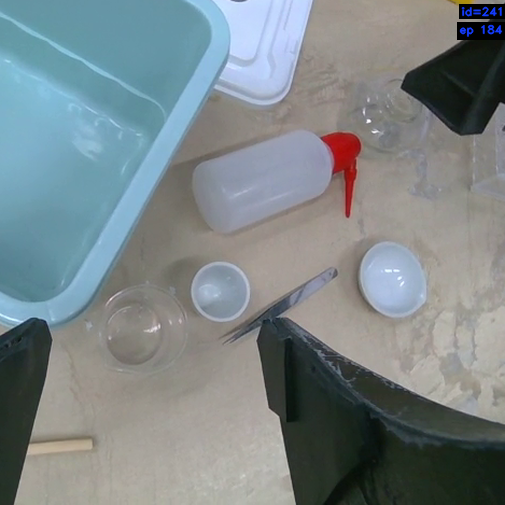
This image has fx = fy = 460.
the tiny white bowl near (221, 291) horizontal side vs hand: Right.
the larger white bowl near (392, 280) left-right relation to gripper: Right.
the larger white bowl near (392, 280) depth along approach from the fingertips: 171 mm.
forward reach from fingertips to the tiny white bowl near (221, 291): 135 mm.
